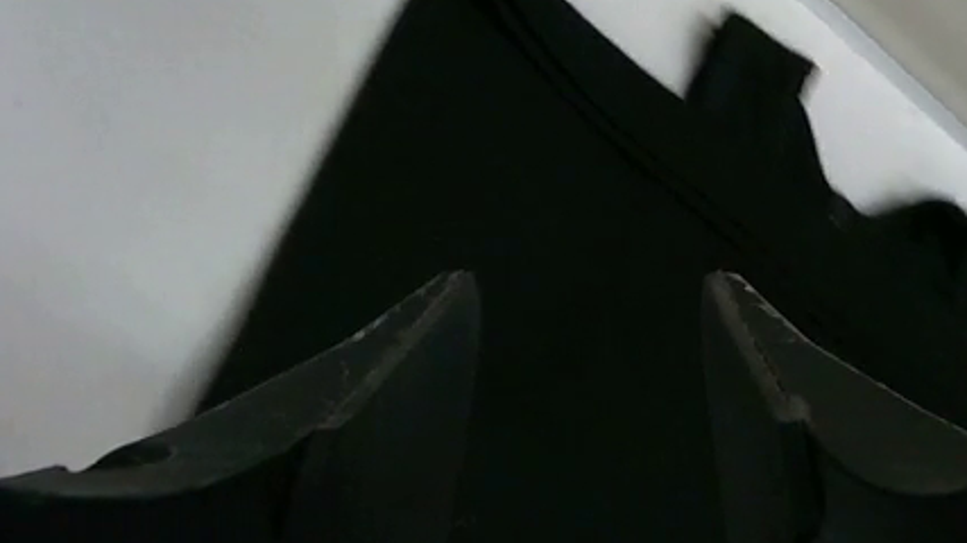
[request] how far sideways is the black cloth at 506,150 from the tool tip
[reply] 3.3 cm left, roughly.
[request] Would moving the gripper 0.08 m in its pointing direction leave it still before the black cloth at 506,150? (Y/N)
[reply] Y
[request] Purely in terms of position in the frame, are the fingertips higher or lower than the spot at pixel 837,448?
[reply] The fingertips are higher in the frame.
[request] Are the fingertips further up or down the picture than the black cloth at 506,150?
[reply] The fingertips are further down in the picture.
